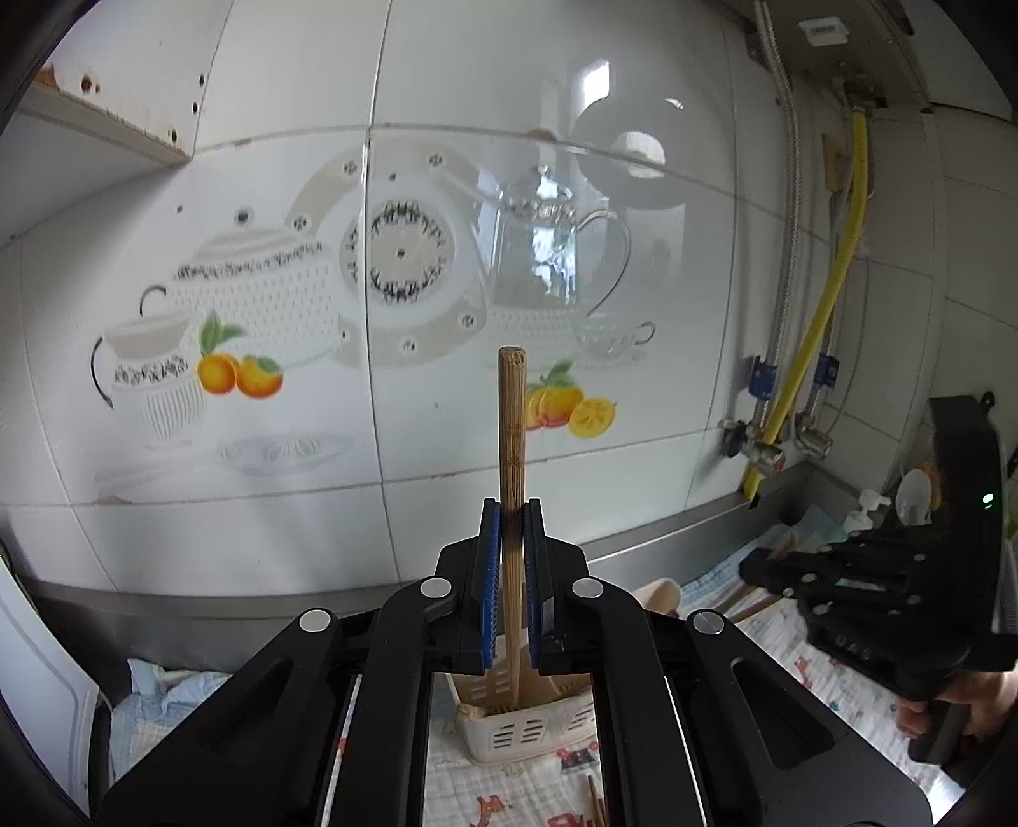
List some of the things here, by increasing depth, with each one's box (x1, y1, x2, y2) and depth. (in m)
white plastic basket: [447, 636, 596, 764], 0.216 m
metal valve: [719, 419, 786, 478], 0.399 m
metal valve: [796, 428, 833, 461], 0.399 m
blue cloth: [679, 505, 840, 617], 0.440 m

